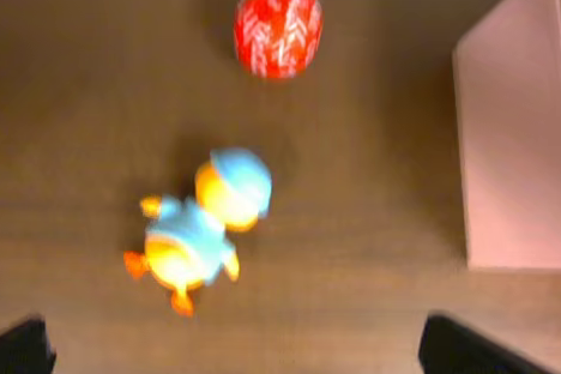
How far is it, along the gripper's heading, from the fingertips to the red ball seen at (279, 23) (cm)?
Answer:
Roughly 22.9 cm.
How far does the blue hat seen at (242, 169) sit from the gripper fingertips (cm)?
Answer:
Distance is 18.0 cm.
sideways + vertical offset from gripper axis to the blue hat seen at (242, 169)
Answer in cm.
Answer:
Move 0.2 cm to the right and 2.7 cm down.
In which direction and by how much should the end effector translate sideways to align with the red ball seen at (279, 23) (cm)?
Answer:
Maybe 2.8 cm to the right.
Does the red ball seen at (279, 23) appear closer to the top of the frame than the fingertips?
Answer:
Yes.
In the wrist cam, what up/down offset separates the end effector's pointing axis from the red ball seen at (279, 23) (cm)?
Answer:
Roughly 6.3 cm up.
